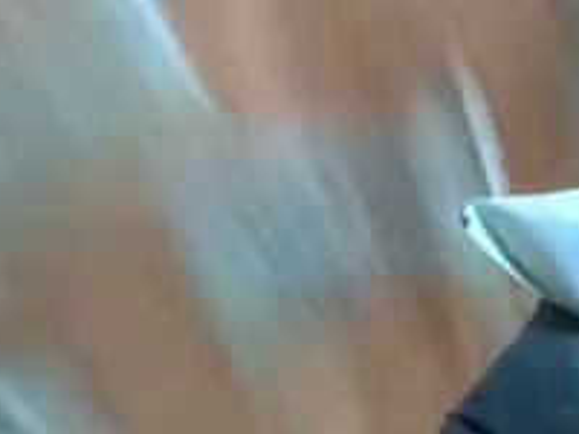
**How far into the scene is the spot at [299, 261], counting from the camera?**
Approximately 163 millimetres.

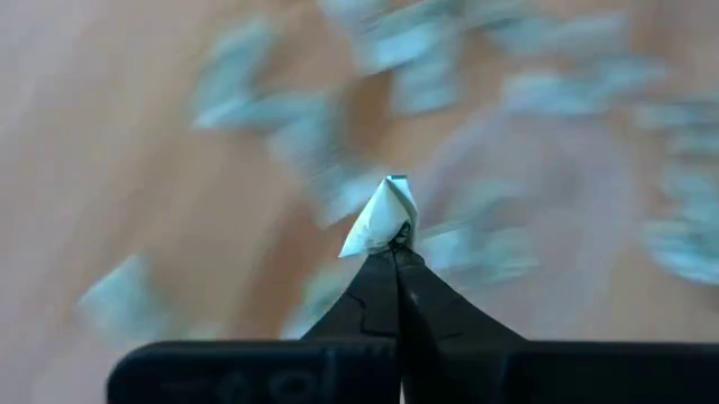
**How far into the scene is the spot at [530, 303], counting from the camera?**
Approximately 228 millimetres.

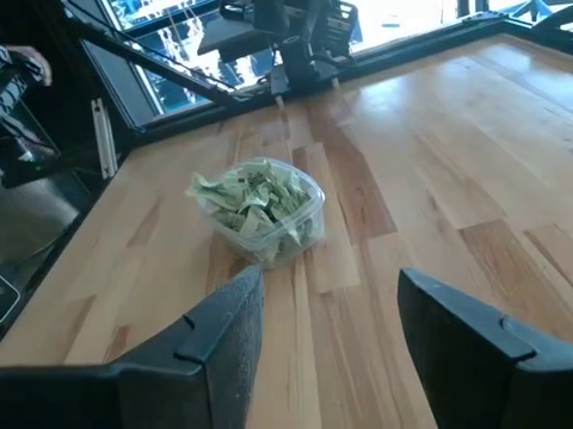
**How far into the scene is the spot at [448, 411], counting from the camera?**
Approximately 78 millimetres.

